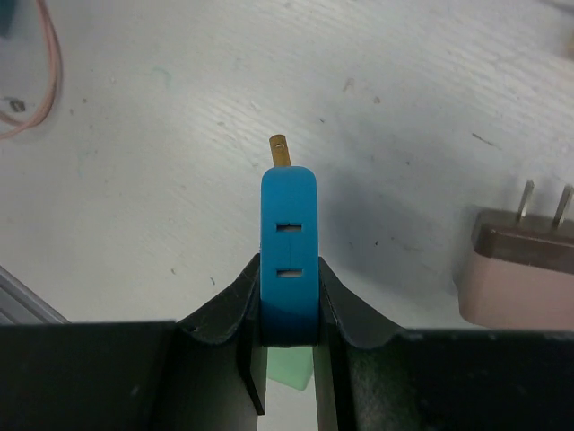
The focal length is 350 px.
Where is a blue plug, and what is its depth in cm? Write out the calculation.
Location: (289, 235)
Edge pixels: (289, 166), (289, 346)
Apparent size = 346 − 166 = 180 px
Real size ≈ 5.2 cm
Distance from the camera = focal length × real size ÷ apparent size = 350 × 5.2 ÷ 180 = 10.1 cm
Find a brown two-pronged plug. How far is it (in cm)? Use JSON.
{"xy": [529, 270], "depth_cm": 13.1}
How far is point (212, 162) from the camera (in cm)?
20.0
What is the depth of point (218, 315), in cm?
8.4
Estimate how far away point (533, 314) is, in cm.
13.6
